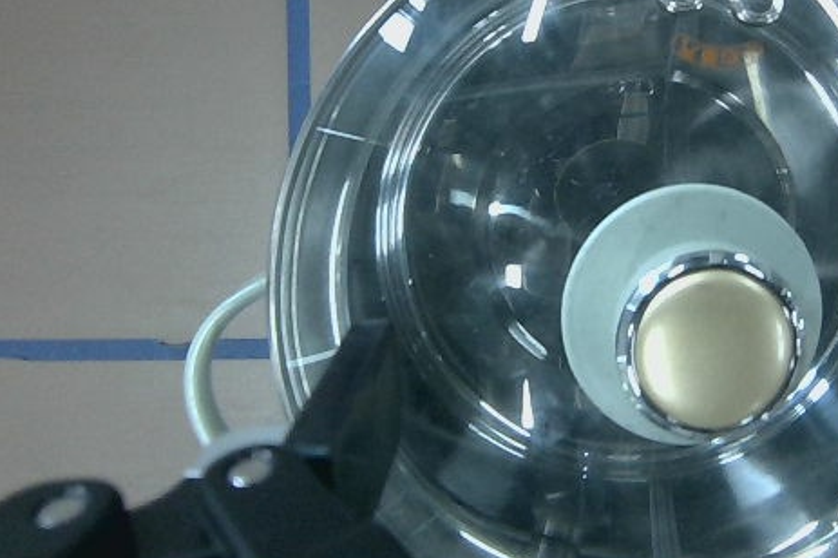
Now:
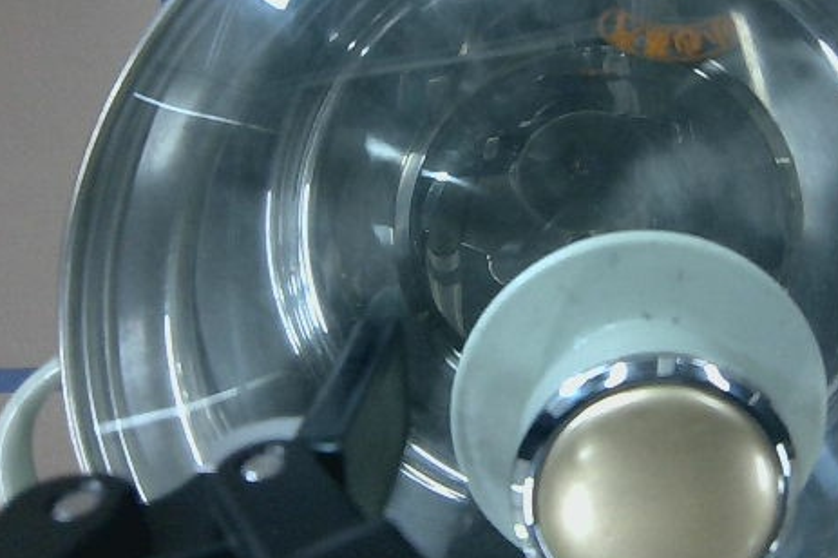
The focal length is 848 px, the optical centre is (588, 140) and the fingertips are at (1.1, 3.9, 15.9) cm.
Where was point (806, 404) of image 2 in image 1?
[810, 310]
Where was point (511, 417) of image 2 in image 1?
[606, 313]
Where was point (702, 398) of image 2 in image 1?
[740, 279]
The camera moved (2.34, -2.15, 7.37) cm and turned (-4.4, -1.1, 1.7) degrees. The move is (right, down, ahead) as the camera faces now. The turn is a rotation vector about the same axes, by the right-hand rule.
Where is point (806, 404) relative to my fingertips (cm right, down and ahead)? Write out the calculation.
In image 1: (810, 310)
Lens distortion: small
Without the rotation = (810, 310) rotated by (4.4, 1.1, -1.7) degrees = (829, 237)
Disparity in y = 237 - 404 = -167 px
Pixels from centre = 237 - 140 = 97 px
Depth = (focal length * move down - pixels from centre * move ahead) / disparity = (848 * (-2.15) - 97 * 7.37) / (-167) = (-1823.2 - 714.89) / (-167) = -2538.09 / (-167) = 15.2 cm
Right of the camera = (x - centre x) * depth / focal length = (806 - 588) * 15.2 / 848 = 3.9 cm
Down from the camera = (y - centre y) * depth / focal length = (404 - 140) * 15.2 / 848 = 4.7 cm
Offset = (right, down, depth) - fingertips = (3.9, 4.7, 15.2) - (1.1, 3.9, 15.9) = (2.8, 0.8, -0.7) cm
Would the fingertips close on that exact spot? maybe
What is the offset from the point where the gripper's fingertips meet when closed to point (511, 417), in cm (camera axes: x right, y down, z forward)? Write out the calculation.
In image 1: (606, 313)
Lens distortion: small
Without the rotation = (606, 313) rotated by (4.4, 1.1, -1.7) degrees = (626, 245)
Disparity in y = 245 - 417 = -172 px
Pixels from centre = 245 - 140 = 105 px
Depth = (focal length * move down - pixels from centre * move ahead) / disparity = (848 * (-2.15) - 105 * 7.37) / (-172) = (-1823.2 - 773.85) / (-172) = -2597.05 / (-172) = 15.1 cm
Right of the camera = (x - centre x) * depth / focal length = (511 - 588) * 15.1 / 848 = -1.4 cm
Down from the camera = (y - centre y) * depth / focal length = (417 - 140) * 15.1 / 848 = 4.9 cm
Offset = (right, down, depth) - fingertips = (-1.4, 4.9, 15.1) - (1.1, 3.9, 15.9) = (-2.5, 1.0, -0.8) cm
Would the fingertips close on that exact spot? maybe
